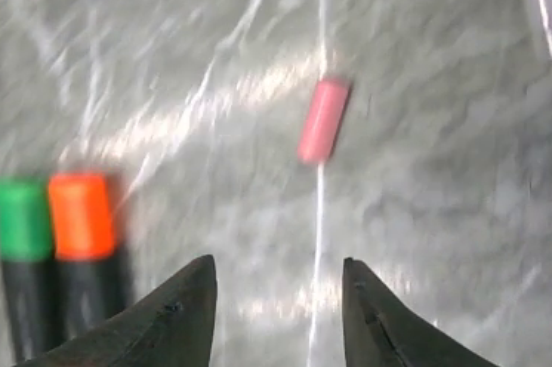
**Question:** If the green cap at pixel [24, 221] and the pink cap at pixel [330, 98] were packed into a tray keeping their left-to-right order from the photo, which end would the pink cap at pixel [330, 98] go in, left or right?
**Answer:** Right.

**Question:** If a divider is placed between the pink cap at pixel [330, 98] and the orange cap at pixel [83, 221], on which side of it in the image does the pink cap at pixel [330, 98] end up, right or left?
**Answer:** Right.

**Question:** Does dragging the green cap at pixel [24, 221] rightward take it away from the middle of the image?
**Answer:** No.

